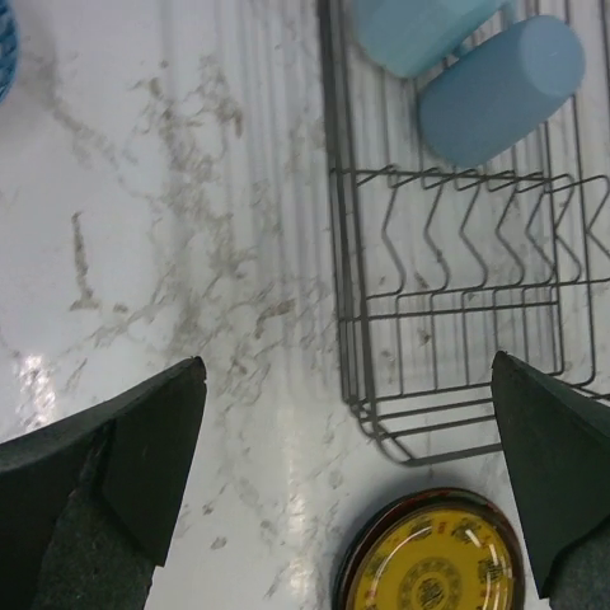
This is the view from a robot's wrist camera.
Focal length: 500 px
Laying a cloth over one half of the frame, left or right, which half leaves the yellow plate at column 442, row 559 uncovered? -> Left
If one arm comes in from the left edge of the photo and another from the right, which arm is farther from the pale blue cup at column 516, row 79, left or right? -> Left
